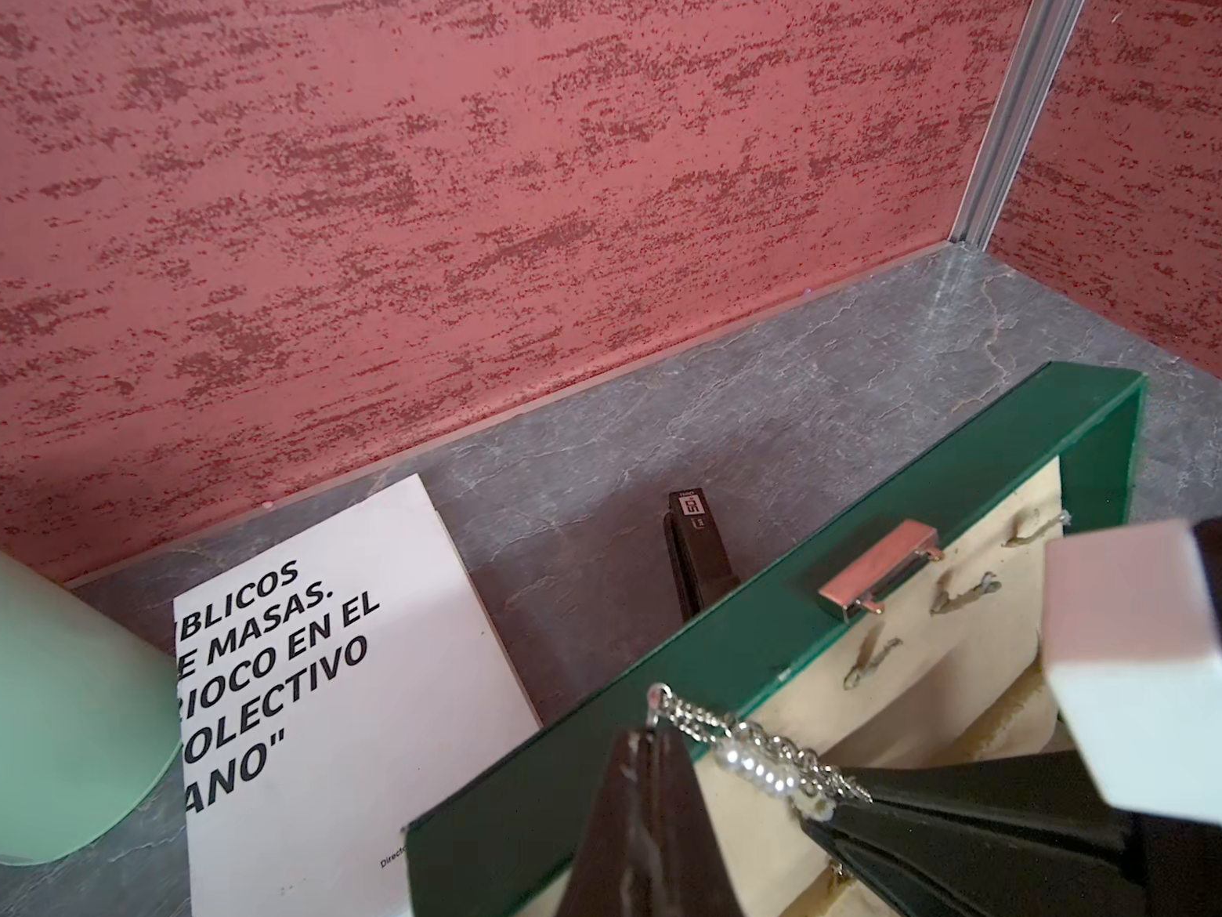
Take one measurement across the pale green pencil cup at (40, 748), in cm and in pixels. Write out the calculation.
Actual size ≈ 13.8 cm
Edge pixels: (40, 577), (40, 862)
Size in pixels = 862 − 577 = 285 px
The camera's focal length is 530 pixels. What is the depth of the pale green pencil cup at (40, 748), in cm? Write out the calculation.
Distance from the camera = focal length × actual size / size in pixels = 530 × 13.8 / 285 = 25.7 cm
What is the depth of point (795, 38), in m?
0.423
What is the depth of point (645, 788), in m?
0.078
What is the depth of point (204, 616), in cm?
31.3
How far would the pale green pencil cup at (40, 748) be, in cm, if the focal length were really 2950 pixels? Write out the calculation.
Distance from the camera = focal length × actual size / size in pixels = 2950 × 13.8 / 285 = 142.8 cm
